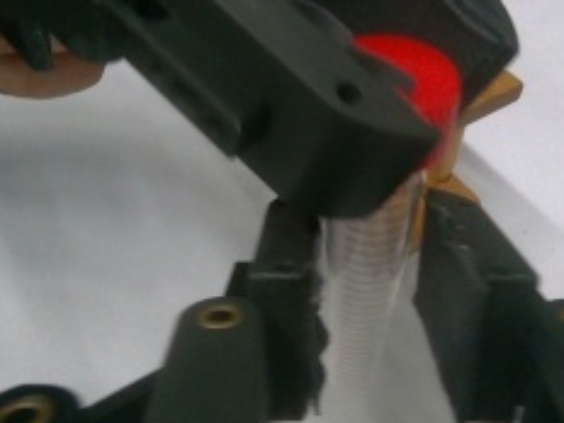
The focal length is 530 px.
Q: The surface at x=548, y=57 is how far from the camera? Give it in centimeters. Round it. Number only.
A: 35
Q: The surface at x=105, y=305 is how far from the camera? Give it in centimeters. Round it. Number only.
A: 24
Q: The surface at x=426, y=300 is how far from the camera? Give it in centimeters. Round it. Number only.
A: 9
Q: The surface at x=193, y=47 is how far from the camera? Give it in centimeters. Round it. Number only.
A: 7
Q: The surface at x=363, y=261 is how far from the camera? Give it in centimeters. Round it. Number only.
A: 9
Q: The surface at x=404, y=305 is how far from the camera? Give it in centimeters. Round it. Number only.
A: 24
